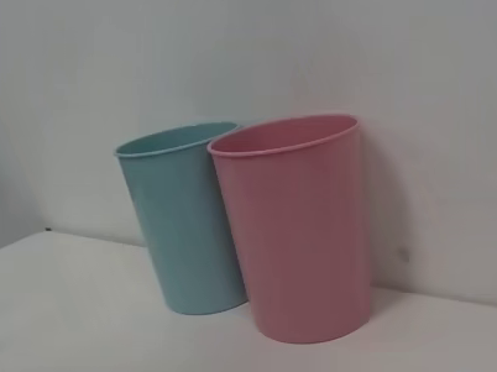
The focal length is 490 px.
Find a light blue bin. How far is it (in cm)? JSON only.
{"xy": [183, 218], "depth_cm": 58.8}
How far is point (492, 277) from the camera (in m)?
0.527
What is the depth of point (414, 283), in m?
0.587
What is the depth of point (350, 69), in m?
0.523
